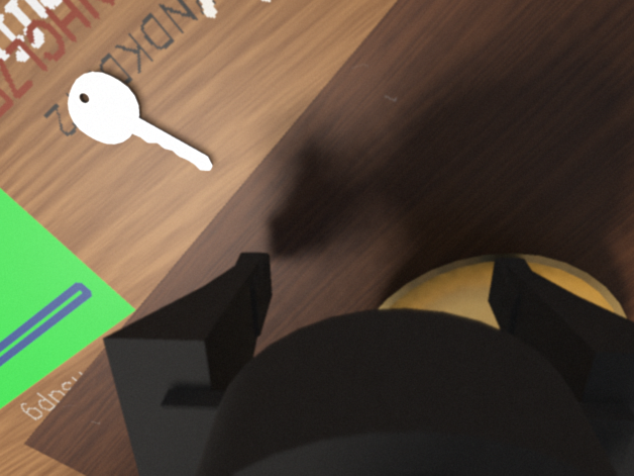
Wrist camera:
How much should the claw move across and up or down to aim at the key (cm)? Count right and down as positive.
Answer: -10, -6
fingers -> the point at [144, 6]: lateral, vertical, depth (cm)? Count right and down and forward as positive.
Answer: -8, -9, +2
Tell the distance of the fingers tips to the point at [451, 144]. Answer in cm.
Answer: 6
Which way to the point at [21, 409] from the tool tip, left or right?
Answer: left
